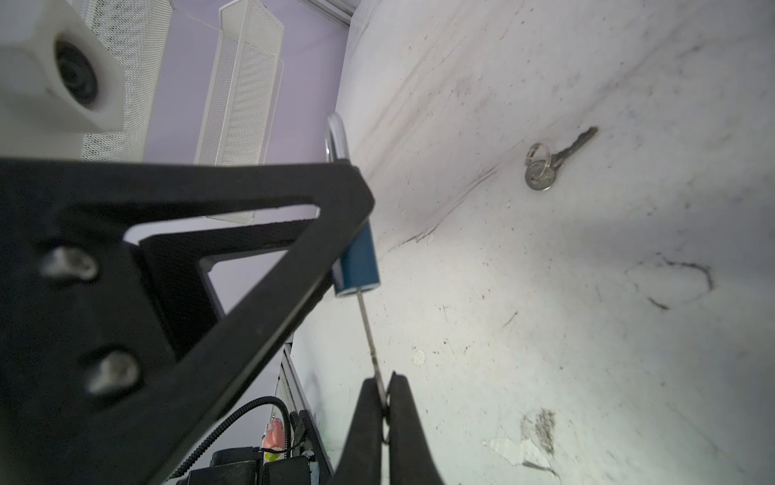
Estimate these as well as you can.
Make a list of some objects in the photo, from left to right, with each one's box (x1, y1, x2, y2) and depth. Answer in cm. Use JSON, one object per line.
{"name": "white mesh basket", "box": [80, 0, 172, 162], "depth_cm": 39.2}
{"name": "white mesh basket", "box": [196, 0, 284, 223], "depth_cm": 41.3}
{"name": "silver key", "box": [525, 127, 598, 191], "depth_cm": 16.0}

